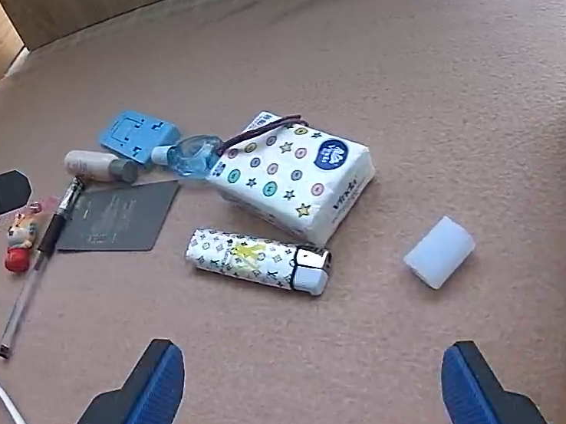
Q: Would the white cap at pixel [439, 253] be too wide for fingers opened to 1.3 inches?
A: No.
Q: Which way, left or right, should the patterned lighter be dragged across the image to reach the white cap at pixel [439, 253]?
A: Right.
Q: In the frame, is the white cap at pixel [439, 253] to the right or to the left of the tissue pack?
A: Right.
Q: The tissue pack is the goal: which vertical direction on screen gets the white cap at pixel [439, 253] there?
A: Up.
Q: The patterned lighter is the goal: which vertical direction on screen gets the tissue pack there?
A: Down.
